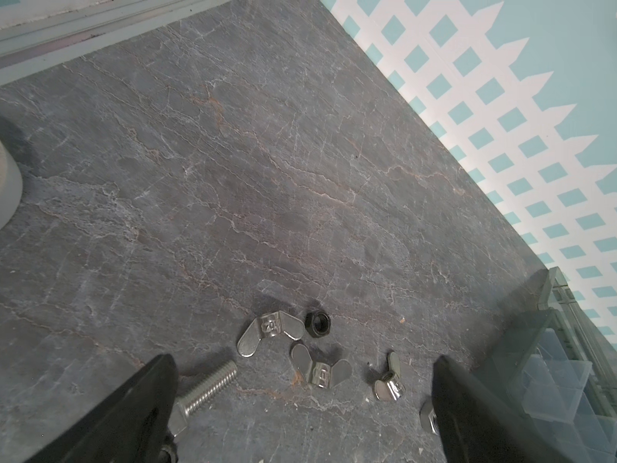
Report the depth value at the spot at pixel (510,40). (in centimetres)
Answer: 38.3cm
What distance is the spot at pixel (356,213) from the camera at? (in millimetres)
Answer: 315mm
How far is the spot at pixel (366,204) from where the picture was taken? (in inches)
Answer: 12.9in
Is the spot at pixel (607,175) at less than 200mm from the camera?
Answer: No
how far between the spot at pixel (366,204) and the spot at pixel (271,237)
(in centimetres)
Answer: 14.0cm
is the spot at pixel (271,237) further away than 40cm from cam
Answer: No
